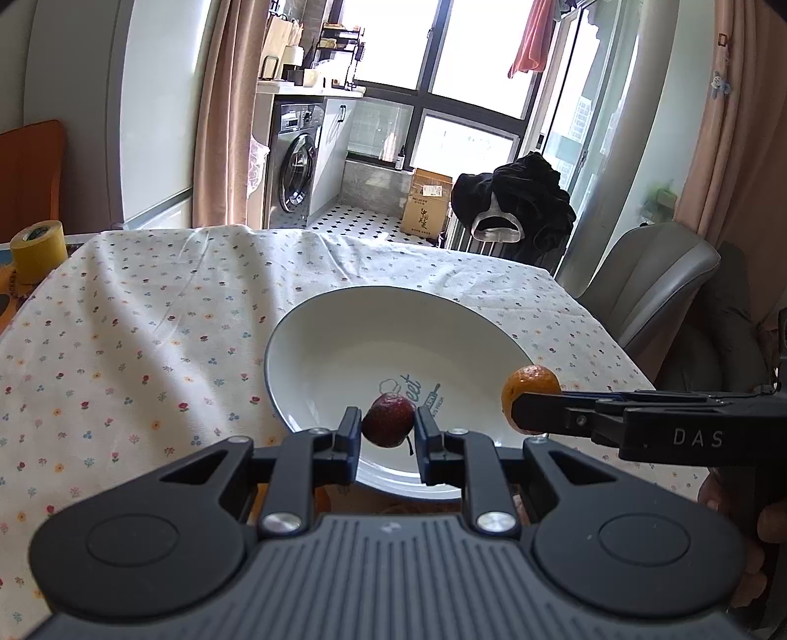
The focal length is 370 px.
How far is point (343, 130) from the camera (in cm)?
231.5
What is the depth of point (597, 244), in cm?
117.9
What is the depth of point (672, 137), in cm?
87.9
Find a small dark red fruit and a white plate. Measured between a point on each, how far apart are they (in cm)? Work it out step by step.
Small dark red fruit: pixel (389, 421), depth ~ 13.3 cm
White plate: pixel (345, 347), depth ~ 29.6 cm
Difference across the image ~ 4.0 cm
Depth difference = 29.6 - 13.3 = 16.3 cm
Distance = sqrt(difference across the image**2 + depth difference**2) = sqrt(4.0**2 + 16.3**2) = 16.8 cm
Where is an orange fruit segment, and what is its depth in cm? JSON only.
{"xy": [534, 378], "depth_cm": 18.7}
